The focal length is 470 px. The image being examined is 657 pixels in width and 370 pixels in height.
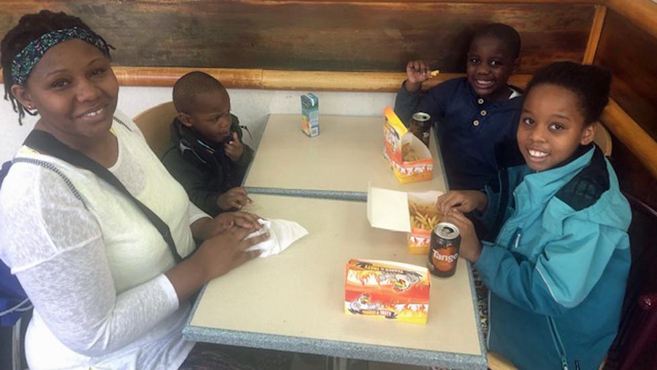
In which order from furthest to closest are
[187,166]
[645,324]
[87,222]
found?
[187,166] > [645,324] > [87,222]

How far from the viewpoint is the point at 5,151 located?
2338 millimetres

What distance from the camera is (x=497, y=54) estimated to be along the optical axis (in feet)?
5.71

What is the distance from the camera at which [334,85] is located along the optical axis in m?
2.01

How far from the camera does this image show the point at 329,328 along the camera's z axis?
1048mm

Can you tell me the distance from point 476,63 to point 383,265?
1.05 meters

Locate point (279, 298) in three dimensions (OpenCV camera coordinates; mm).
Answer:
(-120, 275, 1132)

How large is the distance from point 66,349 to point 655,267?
5.02ft

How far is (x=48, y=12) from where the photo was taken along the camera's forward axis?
1.04 metres

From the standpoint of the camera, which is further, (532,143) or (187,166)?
(187,166)

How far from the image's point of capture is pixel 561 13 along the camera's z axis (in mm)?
1855

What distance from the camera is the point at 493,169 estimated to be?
1900 millimetres

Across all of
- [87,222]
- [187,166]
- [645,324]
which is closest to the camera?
[87,222]

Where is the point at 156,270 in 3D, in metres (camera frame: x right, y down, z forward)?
(-0.43, 0.22, 1.18)

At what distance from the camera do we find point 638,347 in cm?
121

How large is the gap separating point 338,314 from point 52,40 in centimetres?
86

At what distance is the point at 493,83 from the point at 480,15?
30cm

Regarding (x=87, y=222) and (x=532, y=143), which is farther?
(x=532, y=143)

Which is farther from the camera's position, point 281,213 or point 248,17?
point 248,17

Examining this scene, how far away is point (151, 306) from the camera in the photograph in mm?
1092

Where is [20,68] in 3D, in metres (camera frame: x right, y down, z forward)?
(-0.64, -0.24, 0.96)

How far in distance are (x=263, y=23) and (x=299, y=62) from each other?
0.72ft

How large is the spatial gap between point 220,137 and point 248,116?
46 centimetres
